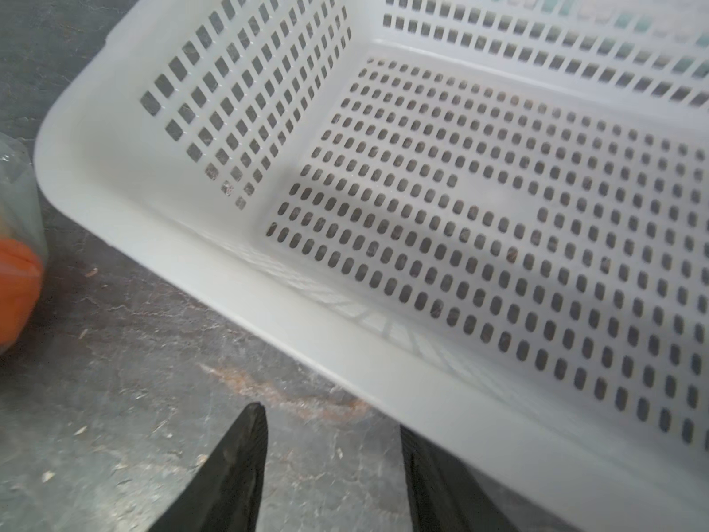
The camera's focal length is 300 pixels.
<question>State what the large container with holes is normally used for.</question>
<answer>It is normally used for holding, storing or carrying items.</answer>
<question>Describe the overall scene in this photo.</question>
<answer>A white basket with rows of small holes sits above a worn, dark grey surface marked with scuffs and pale flecks. At the left edge, part of a clear bag with something orange in it is visible. Two dark gripper fingers reach in from the bottom, one of them partly hidden by the basket's rim.</answer>
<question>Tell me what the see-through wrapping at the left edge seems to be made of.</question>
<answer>It seems to be made of thin, clear plastic.</answer>
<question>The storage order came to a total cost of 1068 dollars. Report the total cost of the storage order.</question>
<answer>The total cost of the storage order was 1068 dollars.</answer>
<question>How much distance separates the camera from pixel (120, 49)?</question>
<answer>About 11.3 cm.</answer>
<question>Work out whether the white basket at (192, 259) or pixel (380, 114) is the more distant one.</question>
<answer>Pixel (380, 114).</answer>
